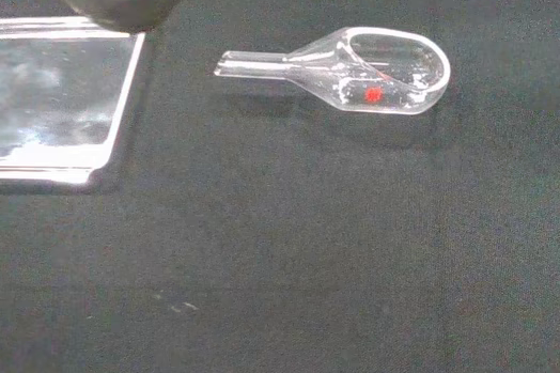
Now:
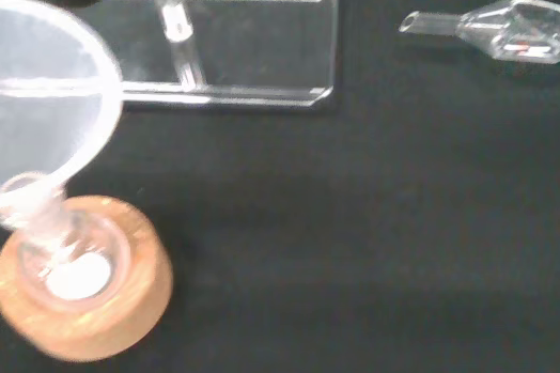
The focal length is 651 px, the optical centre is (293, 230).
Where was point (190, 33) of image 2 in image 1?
out of view
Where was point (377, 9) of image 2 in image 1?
[195, 45]
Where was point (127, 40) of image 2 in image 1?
out of view
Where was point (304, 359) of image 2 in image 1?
out of view
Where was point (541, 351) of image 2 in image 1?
out of view
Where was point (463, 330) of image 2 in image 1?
out of view
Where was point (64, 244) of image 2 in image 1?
out of view
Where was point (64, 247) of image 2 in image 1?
out of view
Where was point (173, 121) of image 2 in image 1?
out of view
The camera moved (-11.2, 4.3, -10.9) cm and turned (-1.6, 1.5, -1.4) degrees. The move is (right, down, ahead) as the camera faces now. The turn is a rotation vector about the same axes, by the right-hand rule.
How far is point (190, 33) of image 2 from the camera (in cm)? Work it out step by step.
Match in image 1: out of view, so can't triangulate
Estimated depth ≈ 41.7 cm
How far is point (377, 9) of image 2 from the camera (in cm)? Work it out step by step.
Match in image 1: (195, 45)
Lens distortion: small
Without the rotation = (195, 45) rotated by (1.6, -1.5, 1.4) degrees = (181, 22)
Shift in x = 181 - 377 = -196 px
Pixels from centre = 181 - 293 = -112 px
Depth = (focal length · move right - pixels from centre · move ahead) / shift = (651 · (-11.2) - (-112) · (-10.9)) / (-196) = (-7291.2 - 1220.8) / (-196) = -8512 / (-196) = 43.4 cm
